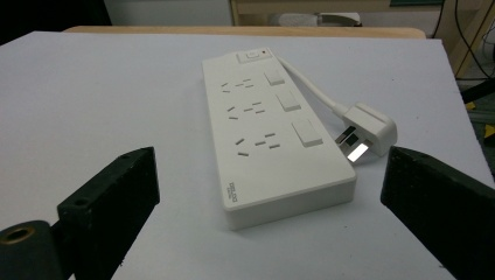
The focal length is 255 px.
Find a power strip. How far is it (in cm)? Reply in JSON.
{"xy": [268, 127], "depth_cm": 19.9}
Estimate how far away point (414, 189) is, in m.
0.08
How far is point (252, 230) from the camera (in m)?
0.17
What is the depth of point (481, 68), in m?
1.30
